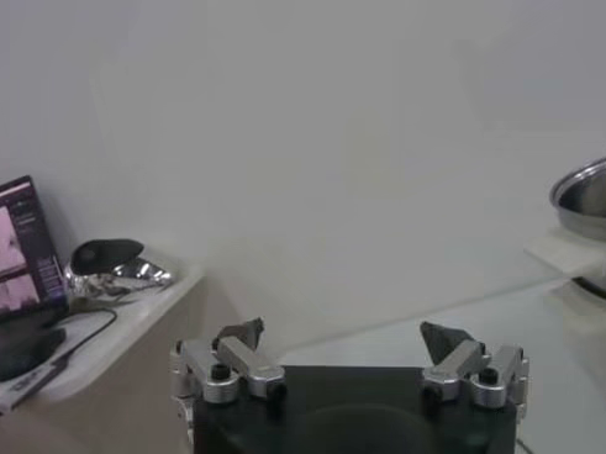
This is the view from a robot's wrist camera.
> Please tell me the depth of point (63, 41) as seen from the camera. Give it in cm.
70.7
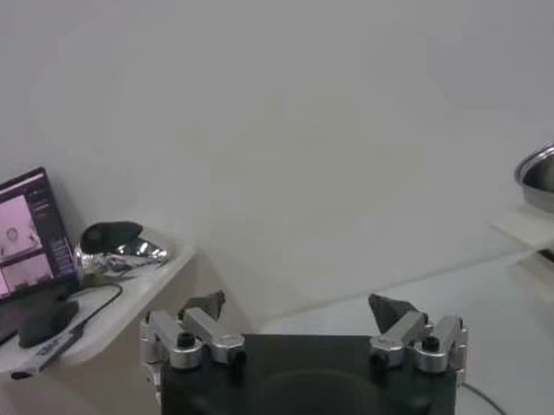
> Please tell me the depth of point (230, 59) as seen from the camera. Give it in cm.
66.8
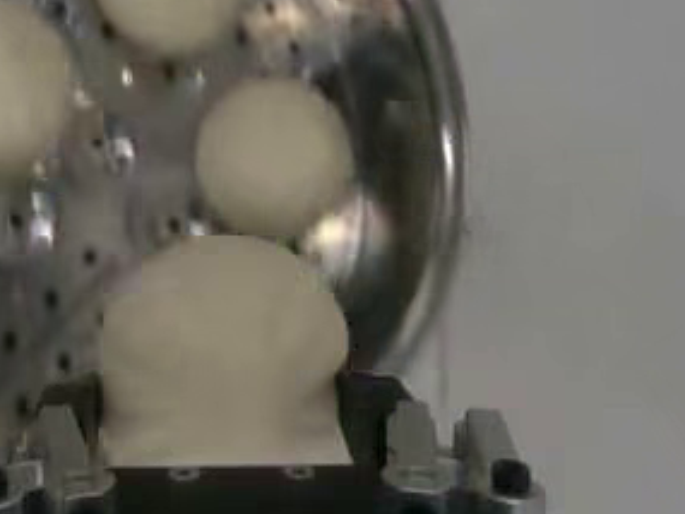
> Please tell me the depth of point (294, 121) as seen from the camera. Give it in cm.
34.7
